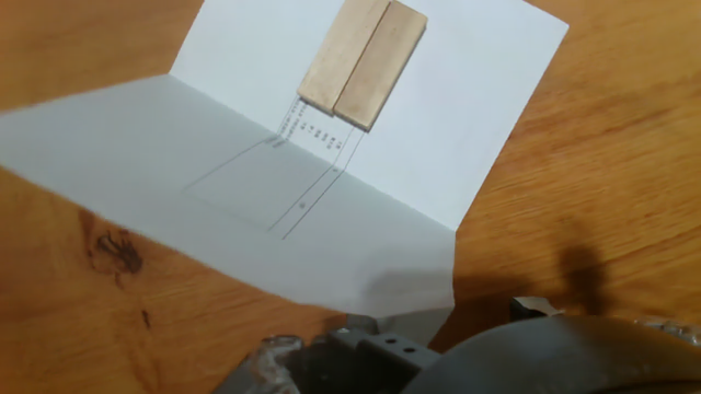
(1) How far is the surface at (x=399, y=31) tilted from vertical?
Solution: about 88°
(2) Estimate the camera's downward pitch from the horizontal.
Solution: about 86°
